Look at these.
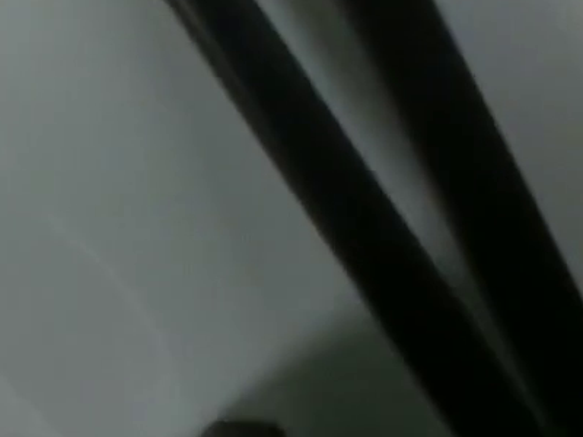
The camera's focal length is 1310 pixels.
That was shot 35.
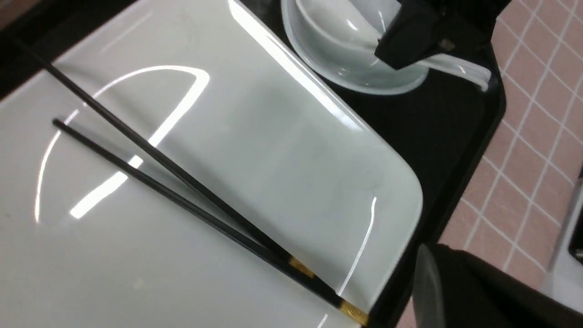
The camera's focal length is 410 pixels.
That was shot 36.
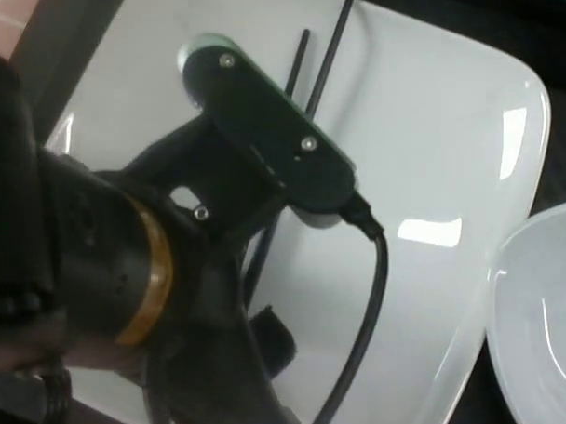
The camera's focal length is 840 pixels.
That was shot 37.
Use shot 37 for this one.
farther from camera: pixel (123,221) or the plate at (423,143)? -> The plate at (423,143).
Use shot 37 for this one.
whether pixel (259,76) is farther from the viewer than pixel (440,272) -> No.
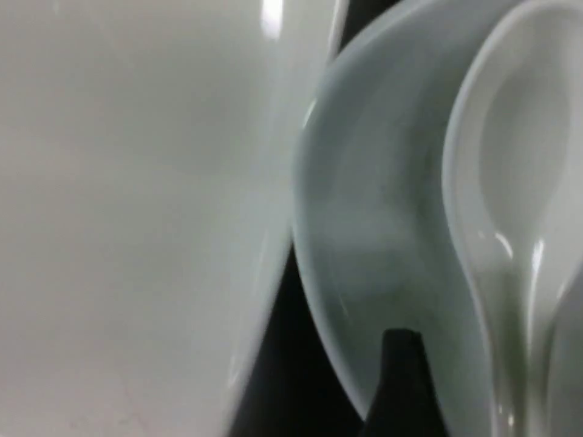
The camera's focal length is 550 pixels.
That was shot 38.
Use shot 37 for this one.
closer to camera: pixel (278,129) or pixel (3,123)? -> Pixel (3,123).
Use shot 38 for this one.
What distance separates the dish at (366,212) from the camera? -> Around 14.1 centimetres.
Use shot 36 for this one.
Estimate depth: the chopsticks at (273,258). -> Around 26.2 centimetres.
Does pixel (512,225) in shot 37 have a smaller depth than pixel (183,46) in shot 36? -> No.
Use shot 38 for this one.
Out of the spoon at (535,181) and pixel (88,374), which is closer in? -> The spoon at (535,181).
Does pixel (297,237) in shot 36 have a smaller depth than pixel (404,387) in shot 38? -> No.
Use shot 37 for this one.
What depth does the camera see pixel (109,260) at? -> Around 24.6 centimetres.
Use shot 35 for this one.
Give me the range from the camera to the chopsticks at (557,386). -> Around 11.7 centimetres.
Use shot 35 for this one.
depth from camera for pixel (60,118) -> Around 10.9 centimetres.
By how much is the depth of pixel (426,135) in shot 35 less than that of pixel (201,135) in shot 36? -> 16.1 centimetres.
